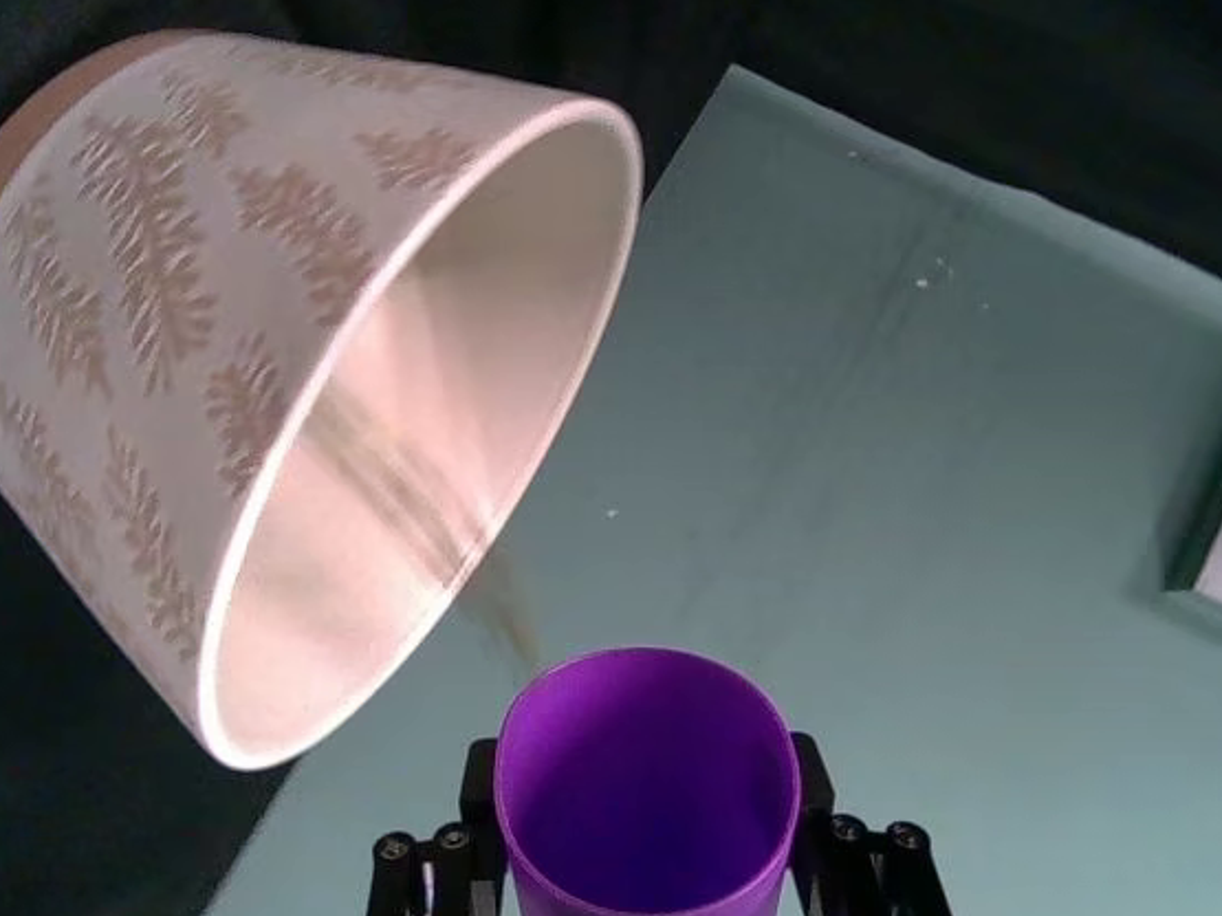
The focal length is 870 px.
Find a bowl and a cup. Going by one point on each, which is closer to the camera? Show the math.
Bowl: pixel (146, 342), depth ≈ 11.6 cm
Cup: pixel (648, 791), depth ≈ 16.9 cm
Compare the depths: 11.6 < 16.9
Closer: bowl
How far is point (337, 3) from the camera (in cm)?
19.3
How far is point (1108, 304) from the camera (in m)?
0.762
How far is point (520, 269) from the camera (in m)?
0.209
